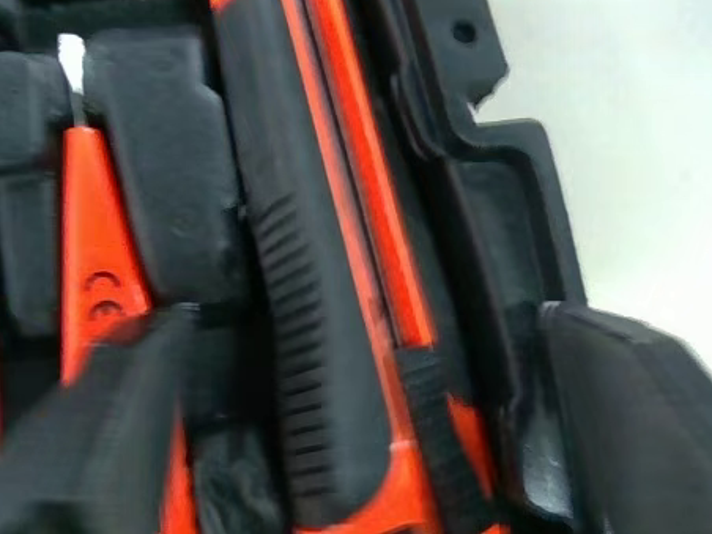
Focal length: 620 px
I'd like to know which is nearer the camera: point [490, 35] or point [348, 498]. Answer: point [348, 498]
I'm wondering how far point [348, 498] is from point [136, 337]. No need to be exact. Answer: 4 cm
Please tell me the depth of point [697, 57] as seen from the camera. No need to be exact. Answer: 16 cm
Tell me how far into the scene point [553, 25] sits, measured from the camera. No need to be exact. Answer: 15 cm
Given point [534, 170] and point [136, 337], return the one closer to the camera. Answer: point [136, 337]
